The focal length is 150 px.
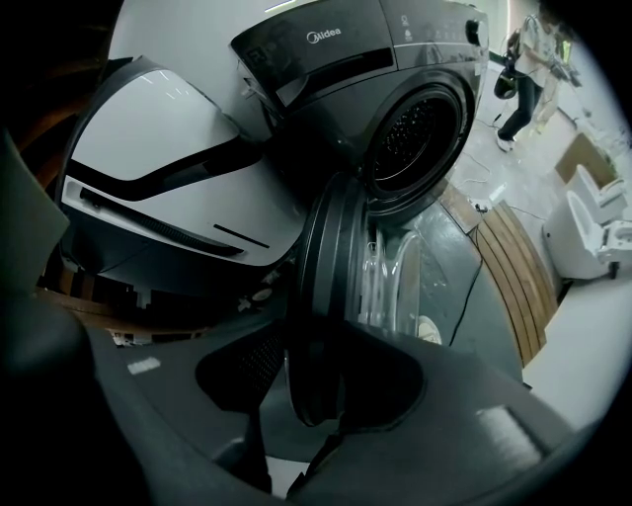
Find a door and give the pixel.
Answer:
(331, 247)

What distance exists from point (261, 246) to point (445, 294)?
85.4 centimetres

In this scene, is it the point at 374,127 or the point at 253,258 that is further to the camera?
the point at 253,258

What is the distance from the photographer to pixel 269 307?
0.899 m

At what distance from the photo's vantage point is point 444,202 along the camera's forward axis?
0.679 meters

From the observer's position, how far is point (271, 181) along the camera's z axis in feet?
1.520

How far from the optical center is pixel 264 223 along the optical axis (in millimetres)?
510

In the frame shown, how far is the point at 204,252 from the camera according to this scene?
42.2cm

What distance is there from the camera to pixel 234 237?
18.17 inches

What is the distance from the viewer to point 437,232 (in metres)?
0.655

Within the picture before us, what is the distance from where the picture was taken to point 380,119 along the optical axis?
0.722ft

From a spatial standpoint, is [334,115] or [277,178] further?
[277,178]

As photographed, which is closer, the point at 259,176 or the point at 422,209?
the point at 259,176

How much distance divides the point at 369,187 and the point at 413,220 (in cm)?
50.1

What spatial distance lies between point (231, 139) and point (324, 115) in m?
0.276

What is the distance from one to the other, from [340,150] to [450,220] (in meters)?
0.781

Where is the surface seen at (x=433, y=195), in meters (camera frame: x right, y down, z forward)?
(0.622, -0.284, 0.641)

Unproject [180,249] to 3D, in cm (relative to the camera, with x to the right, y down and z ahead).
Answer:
(-40.5, 0.1, 36.1)
